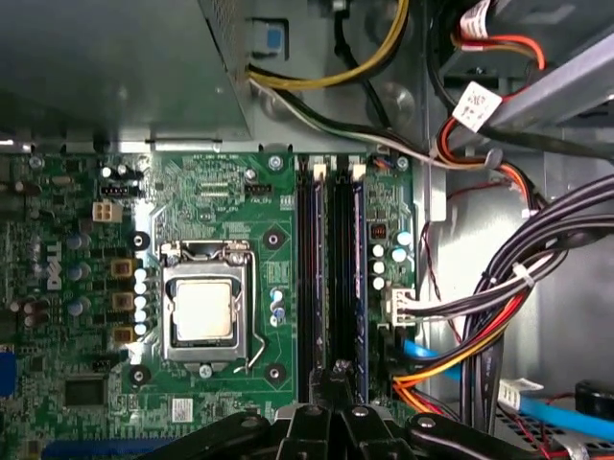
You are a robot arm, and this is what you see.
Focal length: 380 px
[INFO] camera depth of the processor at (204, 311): 20.6 centimeters
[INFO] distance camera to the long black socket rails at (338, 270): 20.8 centimeters
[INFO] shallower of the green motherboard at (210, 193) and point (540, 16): Point (540, 16)
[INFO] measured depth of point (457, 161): 19.9 centimeters
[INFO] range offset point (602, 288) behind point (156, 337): 3.3 centimeters
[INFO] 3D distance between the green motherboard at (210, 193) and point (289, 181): 4.5 centimeters
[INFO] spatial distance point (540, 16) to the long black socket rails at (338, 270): 15.0 centimeters
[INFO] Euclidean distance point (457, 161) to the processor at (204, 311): 15.6 centimeters
